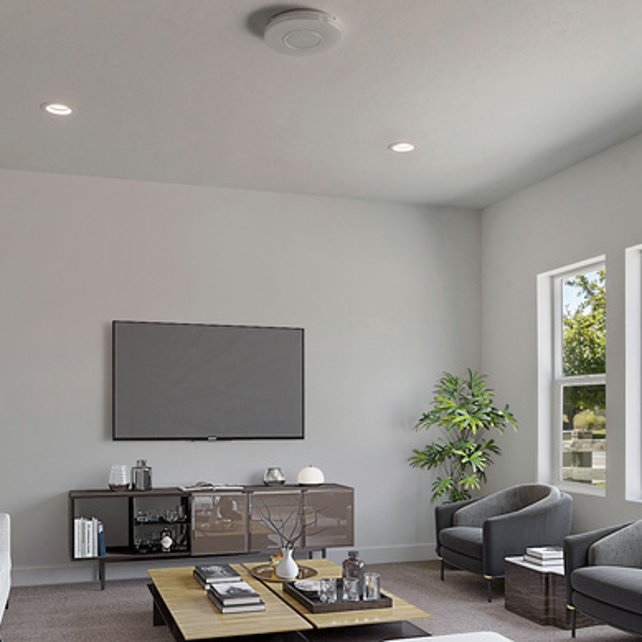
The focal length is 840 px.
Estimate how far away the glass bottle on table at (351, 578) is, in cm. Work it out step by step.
Edges: (352, 550), (355, 600)
Real size ~ 23.4 cm
Apparent size = sqrt((355 - 352)**2 + (600 - 550)**2) = 50 px
Distance from the camera = focal length * real size / apparent size = 840 * 23.4 / 50 = 393.1 cm
